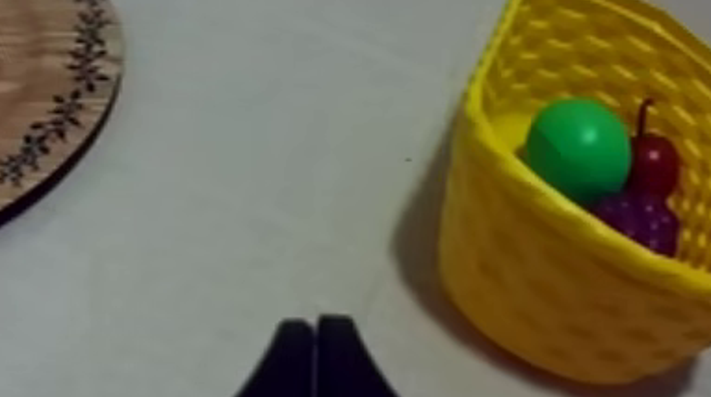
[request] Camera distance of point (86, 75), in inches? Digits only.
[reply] 14.6
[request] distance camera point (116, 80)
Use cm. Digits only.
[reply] 37.2
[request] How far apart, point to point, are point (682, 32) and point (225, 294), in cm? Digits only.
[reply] 30.8
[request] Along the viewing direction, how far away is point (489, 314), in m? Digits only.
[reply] 0.315
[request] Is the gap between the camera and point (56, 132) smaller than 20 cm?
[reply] no
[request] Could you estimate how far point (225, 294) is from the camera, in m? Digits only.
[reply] 0.313
